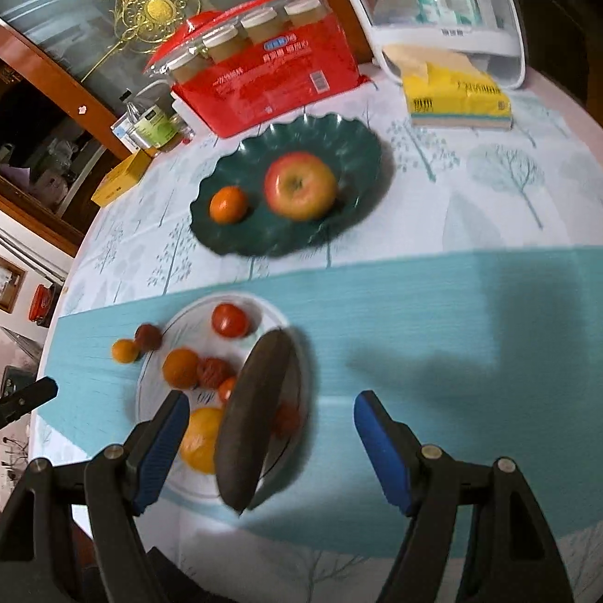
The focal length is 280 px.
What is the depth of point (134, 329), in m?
0.35
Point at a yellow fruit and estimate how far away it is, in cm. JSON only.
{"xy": [199, 440], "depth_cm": 18.3}
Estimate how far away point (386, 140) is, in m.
0.27
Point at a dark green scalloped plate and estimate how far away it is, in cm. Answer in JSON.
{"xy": [346, 145], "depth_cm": 28.1}
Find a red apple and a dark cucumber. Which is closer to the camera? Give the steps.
Red apple: at (299, 185), depth ≈ 22.2 cm
Dark cucumber: at (243, 440), depth ≈ 16.1 cm
Comparison: 16.1 < 22.2
Closer to the camera: dark cucumber
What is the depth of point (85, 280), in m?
0.51
